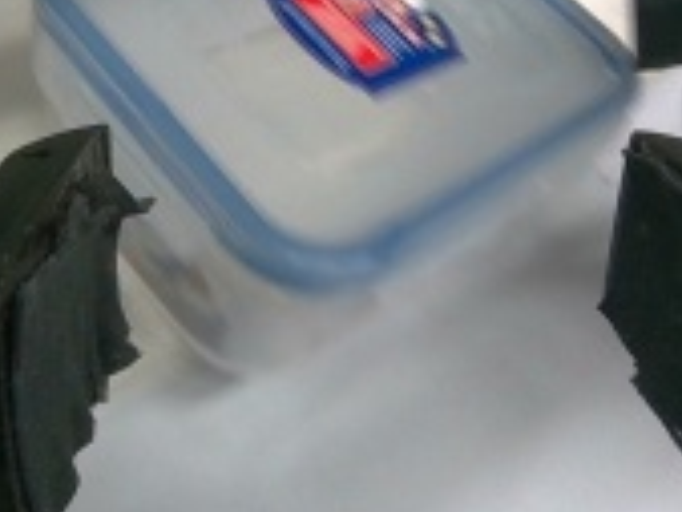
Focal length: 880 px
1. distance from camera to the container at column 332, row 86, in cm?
16.8
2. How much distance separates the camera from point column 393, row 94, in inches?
6.8
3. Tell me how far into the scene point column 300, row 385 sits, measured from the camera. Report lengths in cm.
20.5
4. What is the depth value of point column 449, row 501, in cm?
20.3
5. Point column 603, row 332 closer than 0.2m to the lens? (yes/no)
No
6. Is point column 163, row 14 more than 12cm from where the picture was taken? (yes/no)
Yes
